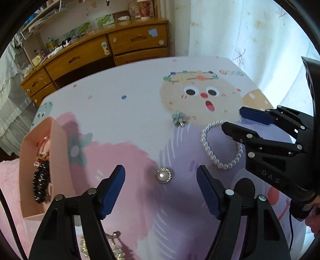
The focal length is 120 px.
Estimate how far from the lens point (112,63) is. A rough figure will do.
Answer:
0.64 meters
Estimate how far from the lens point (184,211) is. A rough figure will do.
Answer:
0.13 meters
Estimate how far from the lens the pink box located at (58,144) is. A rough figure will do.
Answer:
0.15 meters
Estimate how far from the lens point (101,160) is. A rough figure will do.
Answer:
0.17 meters
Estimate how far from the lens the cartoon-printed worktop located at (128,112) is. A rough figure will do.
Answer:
0.21 meters
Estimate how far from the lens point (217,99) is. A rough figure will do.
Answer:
0.21 meters
